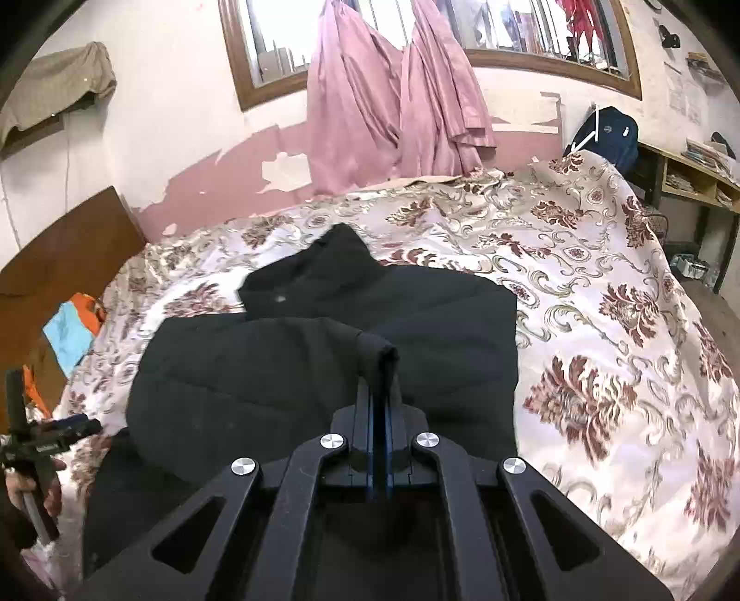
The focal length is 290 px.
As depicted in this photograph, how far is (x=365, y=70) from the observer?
0.683 meters

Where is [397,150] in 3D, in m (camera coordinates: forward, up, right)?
(0.880, 0.569, 0.090)

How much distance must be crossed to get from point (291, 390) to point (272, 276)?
0.241m

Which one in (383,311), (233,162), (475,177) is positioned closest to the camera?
(383,311)

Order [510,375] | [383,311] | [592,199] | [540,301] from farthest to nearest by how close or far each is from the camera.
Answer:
[592,199] > [540,301] > [383,311] > [510,375]

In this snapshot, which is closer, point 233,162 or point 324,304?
point 324,304

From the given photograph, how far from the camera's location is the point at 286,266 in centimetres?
43.3

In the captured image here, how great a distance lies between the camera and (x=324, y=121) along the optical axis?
83.2 cm

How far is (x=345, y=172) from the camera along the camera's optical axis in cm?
95.3

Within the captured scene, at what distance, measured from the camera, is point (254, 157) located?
95.4cm

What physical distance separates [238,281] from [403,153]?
703 mm

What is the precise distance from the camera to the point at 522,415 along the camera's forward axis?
0.827 feet

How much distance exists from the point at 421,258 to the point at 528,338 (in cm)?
19.4

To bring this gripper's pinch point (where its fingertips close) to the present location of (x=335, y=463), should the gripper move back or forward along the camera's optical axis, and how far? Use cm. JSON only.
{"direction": "back", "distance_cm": 5.6}

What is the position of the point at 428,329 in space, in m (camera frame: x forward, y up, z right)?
(0.277, -0.016, 0.055)

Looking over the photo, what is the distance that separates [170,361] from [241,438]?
0.180m

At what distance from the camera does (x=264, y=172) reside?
996 millimetres

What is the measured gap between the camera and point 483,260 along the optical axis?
0.432 m

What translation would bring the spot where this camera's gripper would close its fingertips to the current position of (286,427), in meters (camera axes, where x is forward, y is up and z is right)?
(0.088, -0.059, -0.072)

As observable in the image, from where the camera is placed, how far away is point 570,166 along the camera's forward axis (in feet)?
2.159

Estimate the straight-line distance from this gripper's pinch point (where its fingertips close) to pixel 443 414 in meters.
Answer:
0.106

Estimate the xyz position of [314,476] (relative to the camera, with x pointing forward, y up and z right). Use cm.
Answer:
(6.2, -4.1, -1.5)

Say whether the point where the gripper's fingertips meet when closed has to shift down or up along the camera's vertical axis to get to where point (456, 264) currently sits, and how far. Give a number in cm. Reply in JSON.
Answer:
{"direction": "up", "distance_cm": 10.9}

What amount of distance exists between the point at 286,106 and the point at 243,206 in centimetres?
47.8

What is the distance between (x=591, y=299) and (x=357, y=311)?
432 mm

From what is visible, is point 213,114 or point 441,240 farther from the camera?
point 213,114

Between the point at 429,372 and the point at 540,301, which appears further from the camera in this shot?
the point at 540,301
